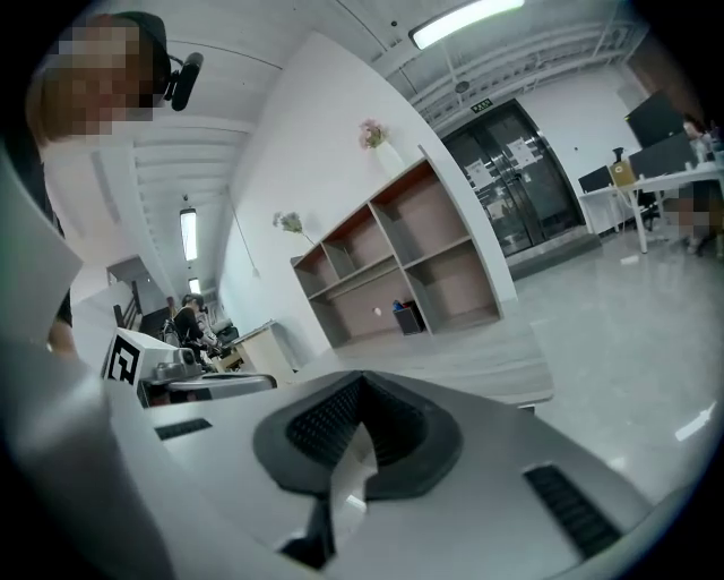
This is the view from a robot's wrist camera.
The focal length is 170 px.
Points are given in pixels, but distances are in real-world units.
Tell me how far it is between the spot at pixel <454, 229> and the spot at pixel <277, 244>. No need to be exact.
about 0.87 m
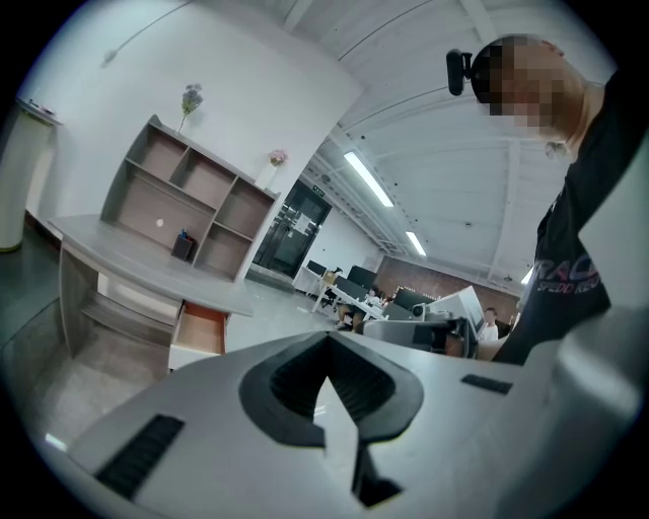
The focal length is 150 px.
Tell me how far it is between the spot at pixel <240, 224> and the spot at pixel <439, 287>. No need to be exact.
about 3.83 m
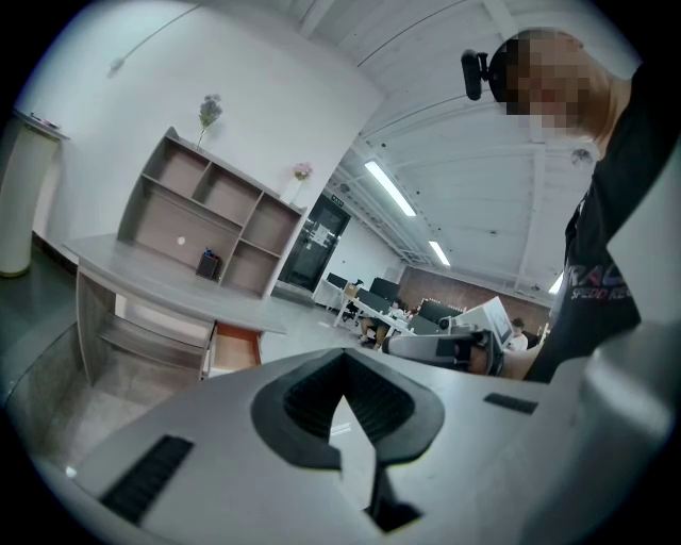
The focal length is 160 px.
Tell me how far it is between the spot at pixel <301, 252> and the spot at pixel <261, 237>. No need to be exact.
about 2.24 m
